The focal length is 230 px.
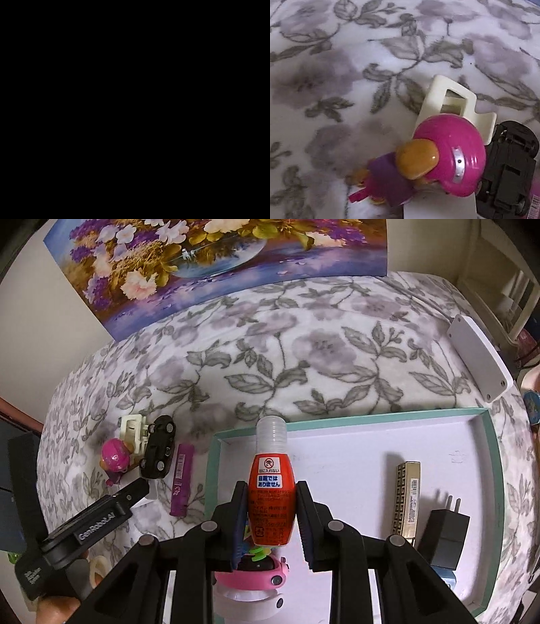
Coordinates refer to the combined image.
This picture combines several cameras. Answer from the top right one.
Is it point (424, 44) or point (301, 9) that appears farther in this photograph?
point (301, 9)

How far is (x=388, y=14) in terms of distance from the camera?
0.754 ft

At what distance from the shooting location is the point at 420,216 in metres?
0.11

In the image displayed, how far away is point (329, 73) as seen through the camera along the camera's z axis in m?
0.18

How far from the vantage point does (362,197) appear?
0.378 feet

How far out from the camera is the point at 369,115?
0.17 metres

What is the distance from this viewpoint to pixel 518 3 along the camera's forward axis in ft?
0.88

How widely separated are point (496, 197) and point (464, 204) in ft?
0.07

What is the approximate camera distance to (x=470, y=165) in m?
0.10

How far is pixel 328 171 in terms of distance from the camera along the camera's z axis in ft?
0.48

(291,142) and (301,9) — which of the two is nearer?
(291,142)

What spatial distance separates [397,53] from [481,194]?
12.8cm

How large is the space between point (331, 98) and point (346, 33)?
0.07 meters

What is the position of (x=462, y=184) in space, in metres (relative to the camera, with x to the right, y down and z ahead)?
(0.026, 0.033, 0.097)

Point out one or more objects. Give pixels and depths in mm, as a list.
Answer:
- floral blanket [270,88]: 176 mm

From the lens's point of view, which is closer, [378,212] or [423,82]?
[378,212]

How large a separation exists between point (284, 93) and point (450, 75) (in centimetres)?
13.9

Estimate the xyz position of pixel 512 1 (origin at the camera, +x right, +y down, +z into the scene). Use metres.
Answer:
(0.137, -0.155, 0.268)
